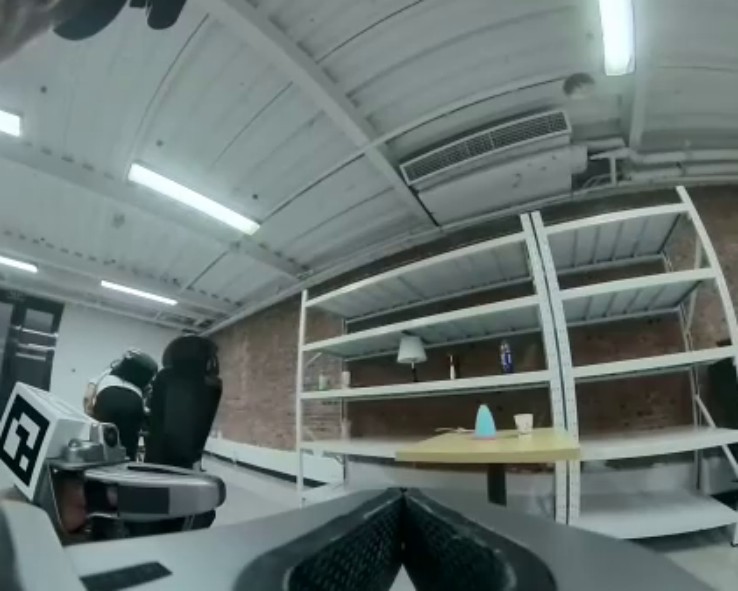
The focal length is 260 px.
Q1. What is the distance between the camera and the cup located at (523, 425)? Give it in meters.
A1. Around 0.81 m

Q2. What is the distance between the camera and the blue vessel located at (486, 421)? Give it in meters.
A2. Around 0.88 m

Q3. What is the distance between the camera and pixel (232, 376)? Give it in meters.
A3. Around 4.26 m

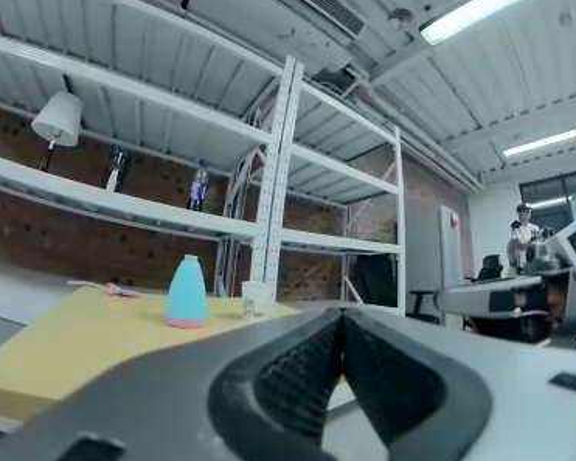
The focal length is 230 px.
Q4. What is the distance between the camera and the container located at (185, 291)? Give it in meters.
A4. Around 0.47 m

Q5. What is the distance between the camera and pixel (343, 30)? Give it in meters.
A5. Around 1.34 m

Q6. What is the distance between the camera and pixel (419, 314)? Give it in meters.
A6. Around 1.84 m

